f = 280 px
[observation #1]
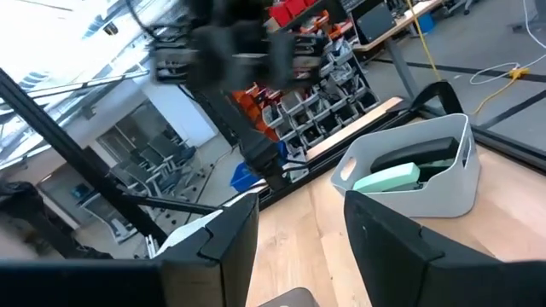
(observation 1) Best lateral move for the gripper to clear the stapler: left.
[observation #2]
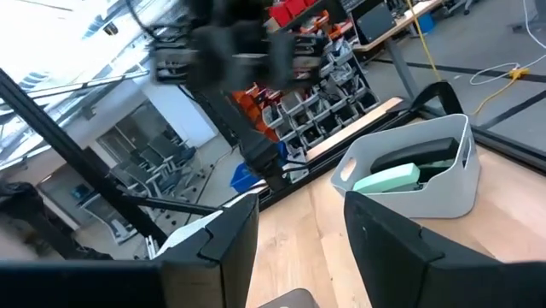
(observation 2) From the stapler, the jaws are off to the left as seen in the photo.
